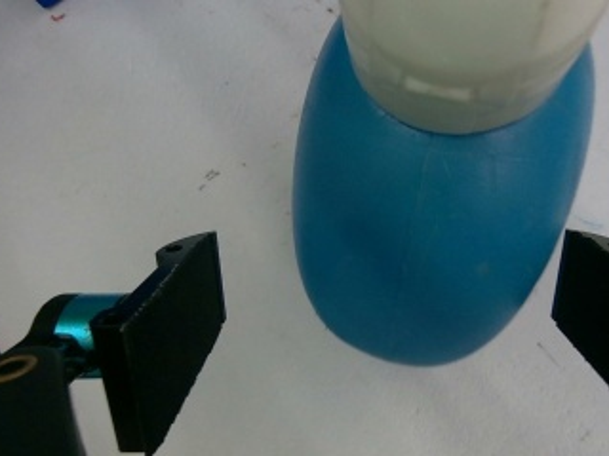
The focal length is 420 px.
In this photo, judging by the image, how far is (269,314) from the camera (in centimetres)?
23.2

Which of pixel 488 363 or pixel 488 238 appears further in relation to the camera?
pixel 488 363

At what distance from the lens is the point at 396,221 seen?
0.329ft

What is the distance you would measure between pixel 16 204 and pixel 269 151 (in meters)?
0.17

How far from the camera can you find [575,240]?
91 mm

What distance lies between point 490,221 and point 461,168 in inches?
0.67

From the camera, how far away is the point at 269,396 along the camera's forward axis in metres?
0.22

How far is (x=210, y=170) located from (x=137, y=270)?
0.07 metres

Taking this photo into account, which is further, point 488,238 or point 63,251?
point 63,251

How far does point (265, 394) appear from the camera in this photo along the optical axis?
0.728ft

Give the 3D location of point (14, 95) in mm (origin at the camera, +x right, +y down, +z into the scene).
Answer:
(-204, -94, 312)

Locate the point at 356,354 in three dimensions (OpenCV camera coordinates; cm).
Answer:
(2.8, 6.7, 21.7)

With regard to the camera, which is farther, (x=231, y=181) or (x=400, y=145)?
(x=231, y=181)

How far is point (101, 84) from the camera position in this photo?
0.980 feet

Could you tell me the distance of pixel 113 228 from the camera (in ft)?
0.88

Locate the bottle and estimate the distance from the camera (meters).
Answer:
[427,247], 0.097 meters

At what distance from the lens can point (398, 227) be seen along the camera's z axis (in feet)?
0.32

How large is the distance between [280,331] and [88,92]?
215 millimetres
